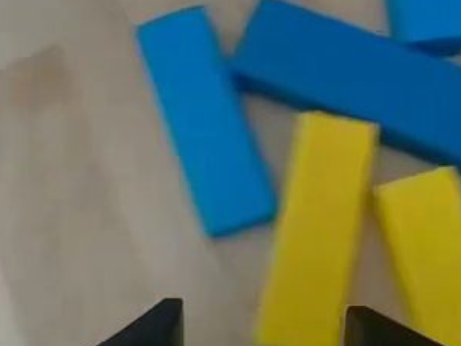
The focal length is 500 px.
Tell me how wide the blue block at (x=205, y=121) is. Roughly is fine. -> The width of the blue block at (x=205, y=121) is 24 mm.
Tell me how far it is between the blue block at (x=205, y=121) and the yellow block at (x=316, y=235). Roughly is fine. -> The direct distance between the blue block at (x=205, y=121) and the yellow block at (x=316, y=235) works out to 50 mm.
